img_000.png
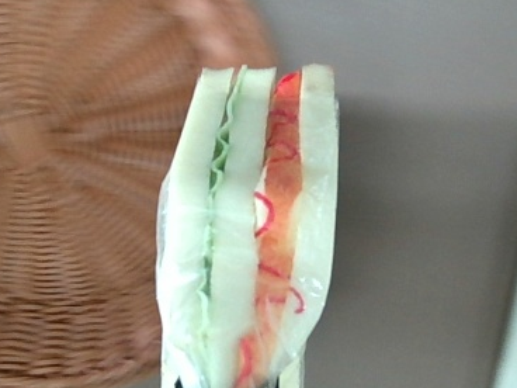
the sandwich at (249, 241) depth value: 13.7 centimetres
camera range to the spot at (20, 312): 35.1 centimetres
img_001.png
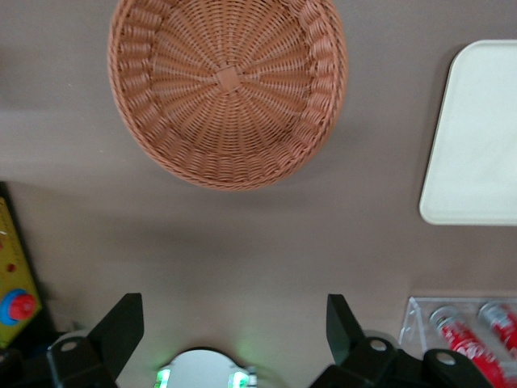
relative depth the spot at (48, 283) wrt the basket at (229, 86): 16.1 centimetres
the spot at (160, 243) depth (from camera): 54.6 centimetres
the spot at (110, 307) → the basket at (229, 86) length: 48.1 centimetres
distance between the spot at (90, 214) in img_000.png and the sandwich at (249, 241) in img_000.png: 21.8 centimetres
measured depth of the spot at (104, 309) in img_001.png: 61.4 centimetres
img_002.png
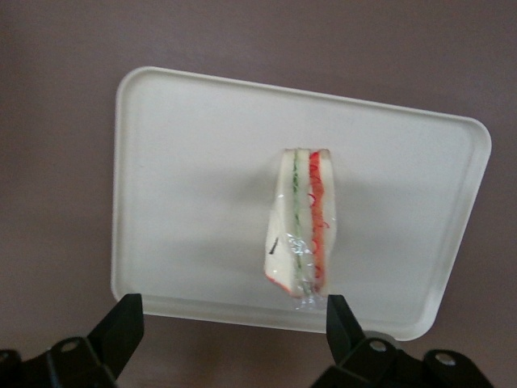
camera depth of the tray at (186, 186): 33.0 centimetres
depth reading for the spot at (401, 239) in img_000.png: 33.0 centimetres
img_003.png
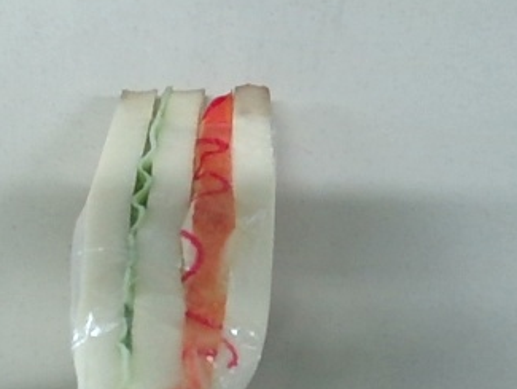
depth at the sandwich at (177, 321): 13.2 centimetres
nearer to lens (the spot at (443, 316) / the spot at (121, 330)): the spot at (121, 330)
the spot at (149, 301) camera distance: 13.3 centimetres
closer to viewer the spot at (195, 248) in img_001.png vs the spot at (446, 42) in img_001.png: the spot at (446, 42) in img_001.png
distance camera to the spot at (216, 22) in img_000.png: 25.5 centimetres
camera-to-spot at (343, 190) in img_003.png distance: 22.1 centimetres
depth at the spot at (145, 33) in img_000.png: 29.7 centimetres
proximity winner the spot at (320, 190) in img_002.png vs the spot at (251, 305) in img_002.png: the spot at (320, 190) in img_002.png
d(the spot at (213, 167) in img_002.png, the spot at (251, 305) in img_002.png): 16.8 centimetres
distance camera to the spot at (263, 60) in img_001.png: 41.5 centimetres
